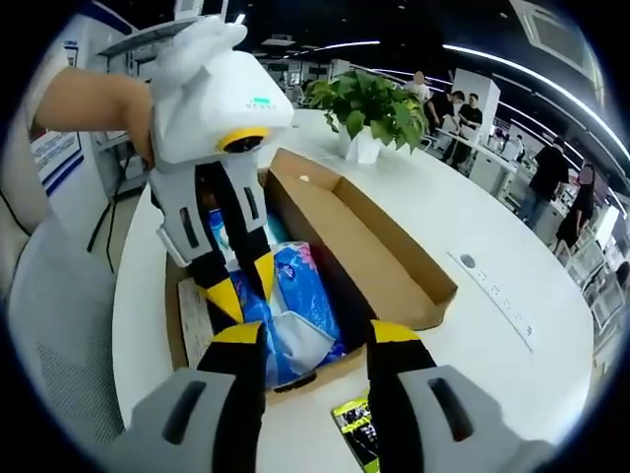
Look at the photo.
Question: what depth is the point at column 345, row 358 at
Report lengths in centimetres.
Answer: 11.8 cm

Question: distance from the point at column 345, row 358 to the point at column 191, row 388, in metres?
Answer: 0.099 m

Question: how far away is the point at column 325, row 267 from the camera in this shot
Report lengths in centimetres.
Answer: 20.2 cm

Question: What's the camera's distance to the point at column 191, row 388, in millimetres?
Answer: 47 mm

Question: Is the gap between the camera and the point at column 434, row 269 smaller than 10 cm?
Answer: nope

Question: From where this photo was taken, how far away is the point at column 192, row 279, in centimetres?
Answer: 17.5 cm

